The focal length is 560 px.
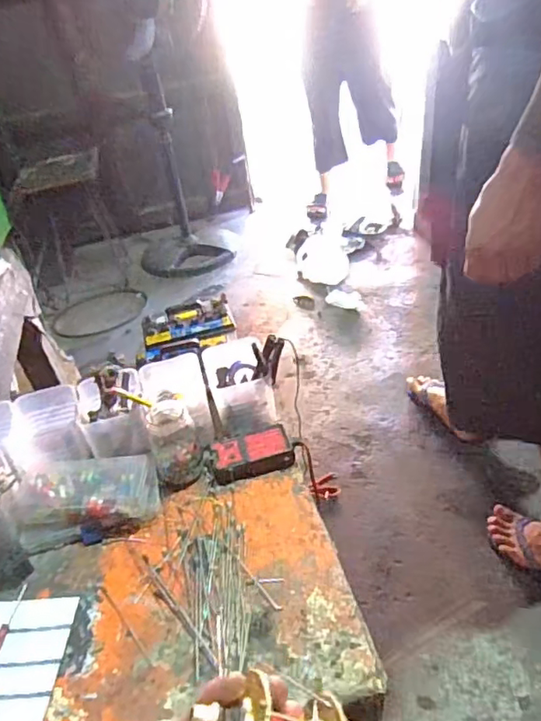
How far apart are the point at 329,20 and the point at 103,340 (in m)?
1.490

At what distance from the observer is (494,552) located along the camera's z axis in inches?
44.09

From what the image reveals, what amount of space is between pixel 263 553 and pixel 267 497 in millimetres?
79

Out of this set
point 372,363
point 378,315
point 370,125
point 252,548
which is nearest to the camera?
point 252,548

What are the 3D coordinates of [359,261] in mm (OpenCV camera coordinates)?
(349, -391, 2191)

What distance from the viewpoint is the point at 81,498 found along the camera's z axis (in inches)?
27.68

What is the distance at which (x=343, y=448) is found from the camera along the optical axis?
4.604ft

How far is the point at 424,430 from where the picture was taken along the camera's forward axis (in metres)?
1.432

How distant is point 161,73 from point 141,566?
1799 millimetres

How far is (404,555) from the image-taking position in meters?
1.149

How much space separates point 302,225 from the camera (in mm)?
2465

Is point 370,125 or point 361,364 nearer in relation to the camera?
point 361,364

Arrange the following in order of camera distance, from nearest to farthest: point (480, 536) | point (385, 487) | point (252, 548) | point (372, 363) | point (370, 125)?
point (252, 548) → point (480, 536) → point (385, 487) → point (372, 363) → point (370, 125)

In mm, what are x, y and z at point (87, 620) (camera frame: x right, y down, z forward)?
(-198, 280, 620)

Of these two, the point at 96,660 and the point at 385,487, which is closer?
the point at 96,660

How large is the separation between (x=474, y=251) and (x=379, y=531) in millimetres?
719

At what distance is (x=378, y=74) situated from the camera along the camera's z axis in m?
2.280

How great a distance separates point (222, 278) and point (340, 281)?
0.495 meters

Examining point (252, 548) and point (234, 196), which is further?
point (234, 196)

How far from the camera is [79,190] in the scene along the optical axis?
2160 mm

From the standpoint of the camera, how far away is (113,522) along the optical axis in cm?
69.8

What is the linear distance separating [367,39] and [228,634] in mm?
2281

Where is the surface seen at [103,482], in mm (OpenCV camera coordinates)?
(-211, 154, 715)
